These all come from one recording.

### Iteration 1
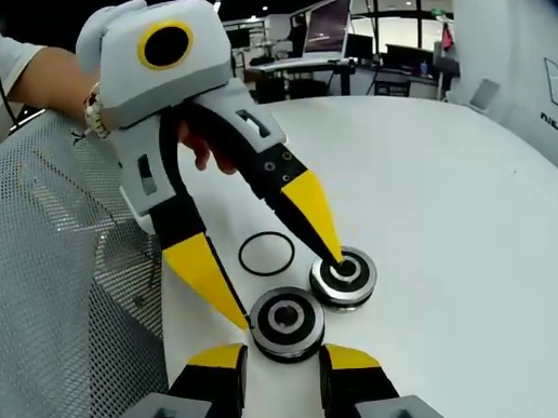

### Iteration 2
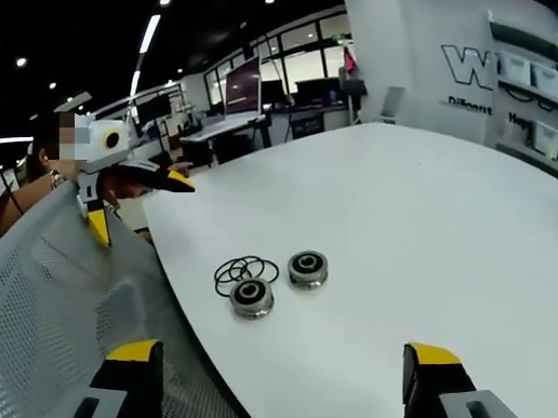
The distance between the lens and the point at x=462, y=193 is 346 millimetres.
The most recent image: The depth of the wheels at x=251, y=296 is 198 millimetres.
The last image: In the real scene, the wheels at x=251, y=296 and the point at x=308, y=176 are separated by 347 millimetres, point to point.
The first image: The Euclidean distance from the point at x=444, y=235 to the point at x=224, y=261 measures 195 millimetres.
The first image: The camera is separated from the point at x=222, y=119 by 118 millimetres.
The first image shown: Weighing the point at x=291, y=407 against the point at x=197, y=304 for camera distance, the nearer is the point at x=291, y=407.
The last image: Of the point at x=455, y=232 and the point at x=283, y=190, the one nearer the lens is the point at x=455, y=232.
